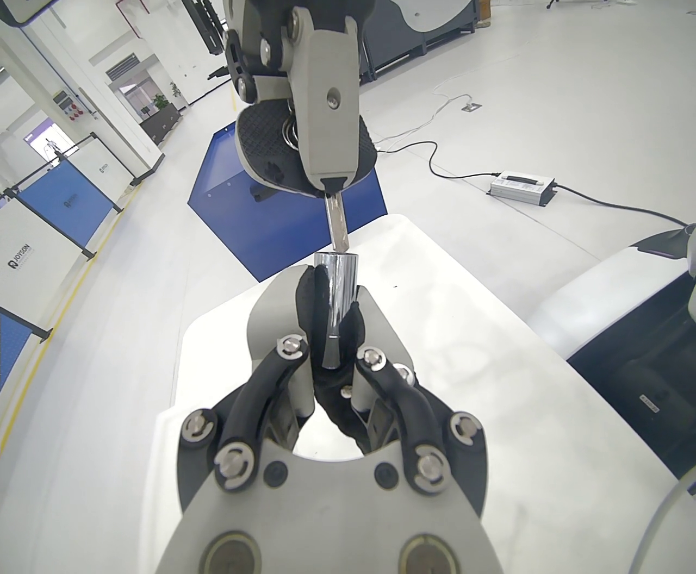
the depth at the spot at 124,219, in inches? approx. 157.8 in
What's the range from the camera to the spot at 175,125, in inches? approx. 240.0 in
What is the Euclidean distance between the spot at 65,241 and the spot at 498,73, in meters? approx. 5.383 m
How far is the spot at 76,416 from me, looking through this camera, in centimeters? approx. 154.3 cm
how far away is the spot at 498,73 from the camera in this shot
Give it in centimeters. approx. 229.2 cm
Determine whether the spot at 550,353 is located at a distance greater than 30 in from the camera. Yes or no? no
